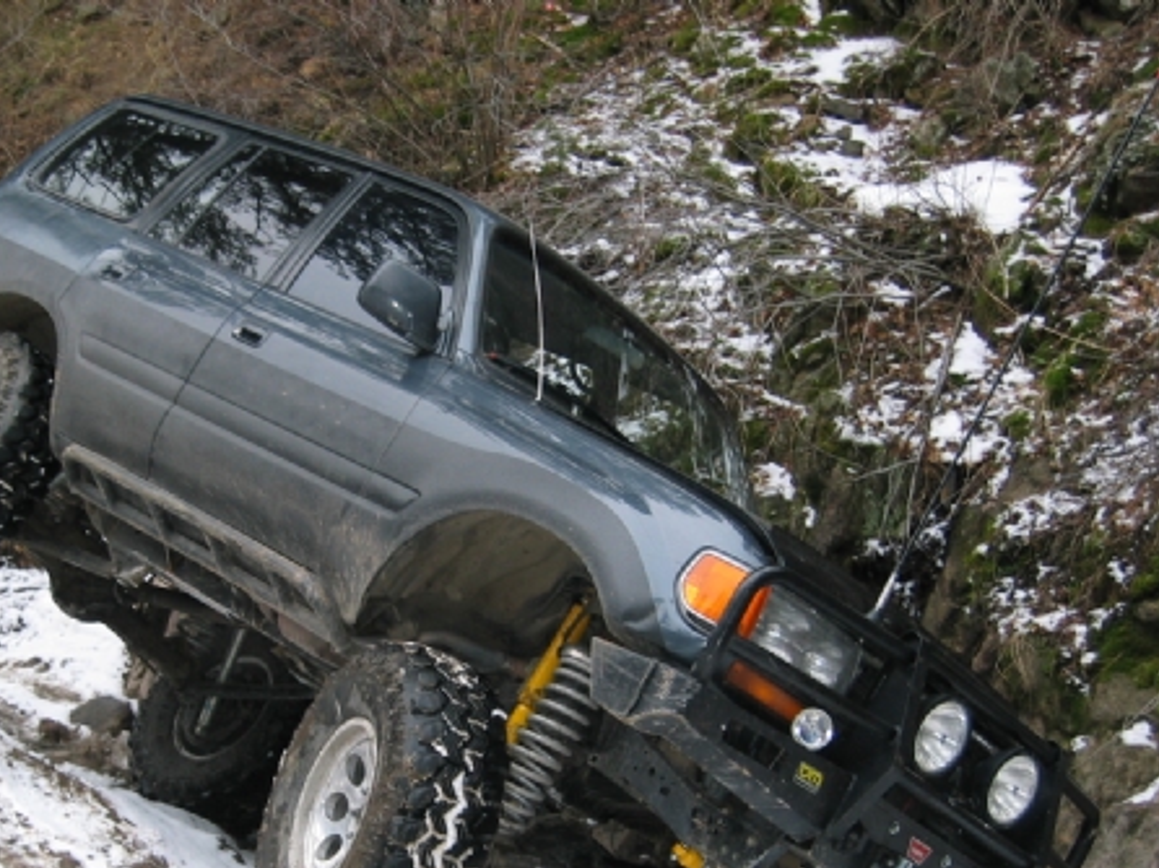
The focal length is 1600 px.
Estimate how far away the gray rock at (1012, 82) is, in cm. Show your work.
Opposite edges: (1006, 52), (1006, 115)
Real size: about 31.3 cm
Size in the image = 115 - 52 = 63 px
Distance = focal length * real size / size in the image = 1600 * 31.3 / 63 = 794.9 cm
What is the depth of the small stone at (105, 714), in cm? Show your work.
Opposite edges: (70, 713), (133, 717)
Real size: about 26.9 cm
Size in the image = sqrt((133 - 70)^2 + (717 - 713)^2) = 63 px
Distance = focal length * real size / size in the image = 1600 * 26.9 / 63 = 683.2 cm
